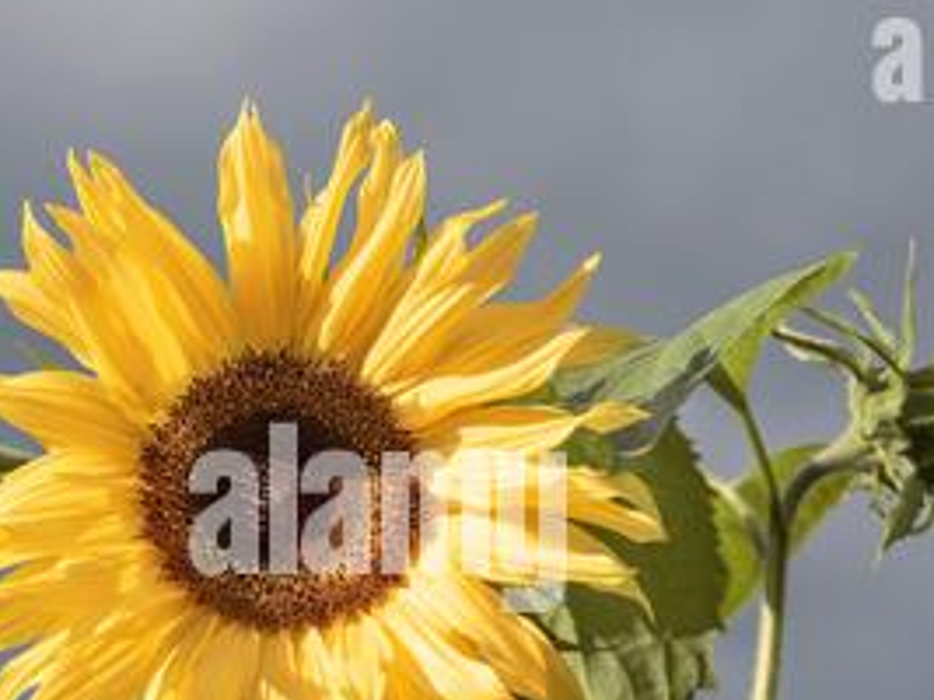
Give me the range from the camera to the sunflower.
Roughly 78.3 cm from the viewpoint.
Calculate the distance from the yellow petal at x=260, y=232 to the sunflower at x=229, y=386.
Roughly 4.3 cm.
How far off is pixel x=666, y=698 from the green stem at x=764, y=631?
They're about 3.0 cm apart.
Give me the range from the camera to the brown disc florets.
About 78.9 cm.
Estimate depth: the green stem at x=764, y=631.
Close to 86.4 cm.
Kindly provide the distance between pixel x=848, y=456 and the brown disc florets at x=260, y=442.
Straight line: 16.6 cm.
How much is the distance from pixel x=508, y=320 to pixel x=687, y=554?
Approximately 9.5 cm.
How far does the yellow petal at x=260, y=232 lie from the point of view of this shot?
That's 75.2 cm.
